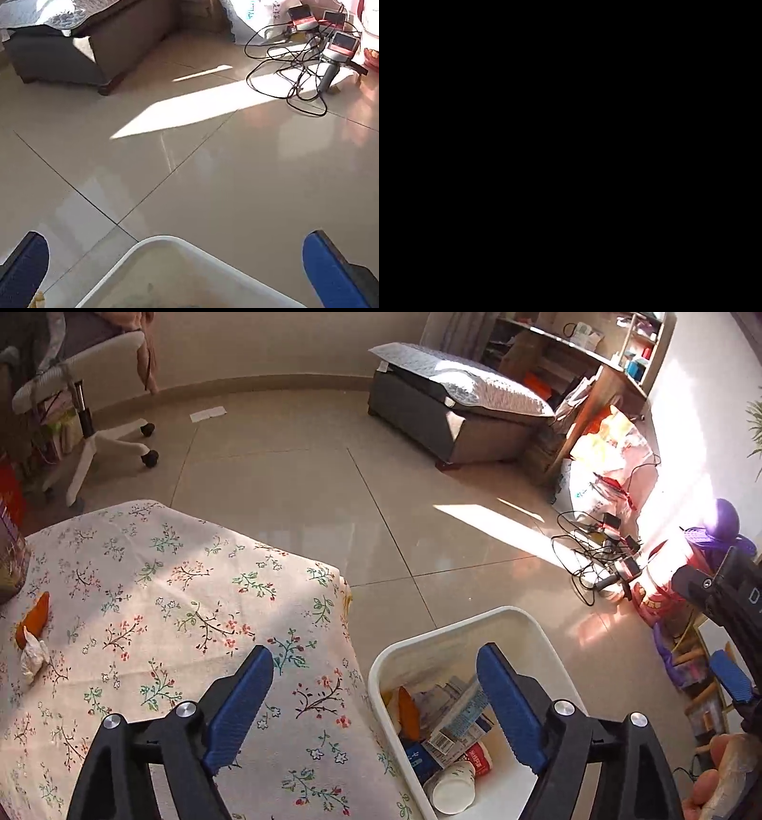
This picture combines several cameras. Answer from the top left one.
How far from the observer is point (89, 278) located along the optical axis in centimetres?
58.3

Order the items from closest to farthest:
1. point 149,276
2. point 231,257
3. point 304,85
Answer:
point 149,276, point 231,257, point 304,85

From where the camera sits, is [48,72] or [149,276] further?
[48,72]

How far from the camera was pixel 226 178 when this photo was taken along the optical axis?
719mm

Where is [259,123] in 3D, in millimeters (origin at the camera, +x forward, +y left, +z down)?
(834, -189, -83)

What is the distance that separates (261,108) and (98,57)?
537 mm

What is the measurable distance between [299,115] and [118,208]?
53.6cm

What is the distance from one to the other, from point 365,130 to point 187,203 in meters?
0.51

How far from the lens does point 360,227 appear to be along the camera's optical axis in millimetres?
564

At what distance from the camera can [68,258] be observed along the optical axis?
2.050 feet

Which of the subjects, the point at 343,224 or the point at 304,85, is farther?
the point at 304,85

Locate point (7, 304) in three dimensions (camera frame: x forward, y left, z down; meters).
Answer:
(0.073, 0.053, 0.044)

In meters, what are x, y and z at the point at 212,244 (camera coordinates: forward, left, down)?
(0.604, -0.047, 0.180)

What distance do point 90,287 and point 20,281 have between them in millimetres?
556

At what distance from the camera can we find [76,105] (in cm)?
104.7

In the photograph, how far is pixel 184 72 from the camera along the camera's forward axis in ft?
3.54

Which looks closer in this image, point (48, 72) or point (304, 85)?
point (304, 85)

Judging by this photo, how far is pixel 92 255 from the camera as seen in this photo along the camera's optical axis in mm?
623

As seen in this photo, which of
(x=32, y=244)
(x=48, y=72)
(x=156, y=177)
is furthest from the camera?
(x=48, y=72)

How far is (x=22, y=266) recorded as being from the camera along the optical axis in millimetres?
86

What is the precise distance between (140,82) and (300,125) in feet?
1.87

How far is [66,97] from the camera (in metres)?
1.10

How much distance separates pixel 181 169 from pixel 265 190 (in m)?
0.21
